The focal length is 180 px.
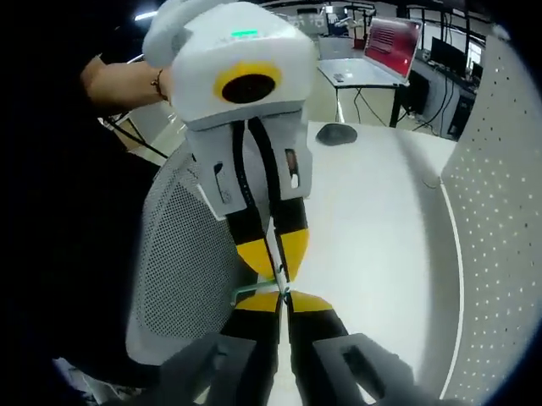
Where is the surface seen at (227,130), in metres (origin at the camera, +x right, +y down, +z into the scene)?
(-0.034, -0.049, 0.102)

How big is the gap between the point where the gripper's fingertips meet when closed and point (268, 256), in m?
0.030

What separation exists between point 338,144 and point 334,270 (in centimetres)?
29.9

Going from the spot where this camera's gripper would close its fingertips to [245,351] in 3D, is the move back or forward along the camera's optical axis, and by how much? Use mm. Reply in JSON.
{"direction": "back", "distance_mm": 82}

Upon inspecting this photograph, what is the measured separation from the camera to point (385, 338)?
18.3 centimetres

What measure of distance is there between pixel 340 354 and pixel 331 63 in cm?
81.7

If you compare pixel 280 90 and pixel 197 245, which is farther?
pixel 197 245

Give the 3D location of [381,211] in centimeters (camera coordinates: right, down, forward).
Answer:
(18.4, 0.7, 29.6)

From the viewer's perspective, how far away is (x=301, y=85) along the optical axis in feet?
0.233

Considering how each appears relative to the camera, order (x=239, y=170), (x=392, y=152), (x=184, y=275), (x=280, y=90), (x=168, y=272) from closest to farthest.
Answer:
(x=280, y=90), (x=239, y=170), (x=168, y=272), (x=184, y=275), (x=392, y=152)

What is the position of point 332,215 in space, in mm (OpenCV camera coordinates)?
(90, 13, 311)

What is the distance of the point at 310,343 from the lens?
2.13 inches

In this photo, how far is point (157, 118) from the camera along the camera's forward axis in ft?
6.680

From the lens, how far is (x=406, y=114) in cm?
164.6

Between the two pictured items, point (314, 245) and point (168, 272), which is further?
point (314, 245)

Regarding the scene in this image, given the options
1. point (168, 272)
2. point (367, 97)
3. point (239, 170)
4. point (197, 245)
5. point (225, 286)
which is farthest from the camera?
point (367, 97)

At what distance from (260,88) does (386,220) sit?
1.006ft

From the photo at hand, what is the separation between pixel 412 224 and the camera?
26.9 centimetres

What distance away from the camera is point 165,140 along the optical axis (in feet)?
6.685

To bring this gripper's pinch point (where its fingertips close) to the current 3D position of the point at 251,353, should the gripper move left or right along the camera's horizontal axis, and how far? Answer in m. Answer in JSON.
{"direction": "left", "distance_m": 0.022}

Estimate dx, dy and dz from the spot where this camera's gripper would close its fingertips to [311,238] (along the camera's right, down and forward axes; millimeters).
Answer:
(38, -3, 167)

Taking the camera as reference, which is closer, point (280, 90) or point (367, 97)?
point (280, 90)

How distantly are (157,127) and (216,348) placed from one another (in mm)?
3102

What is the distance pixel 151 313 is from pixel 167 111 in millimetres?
3157

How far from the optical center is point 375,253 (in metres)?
0.260

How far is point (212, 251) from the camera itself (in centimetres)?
25.3

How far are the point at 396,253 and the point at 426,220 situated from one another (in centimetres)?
10.3
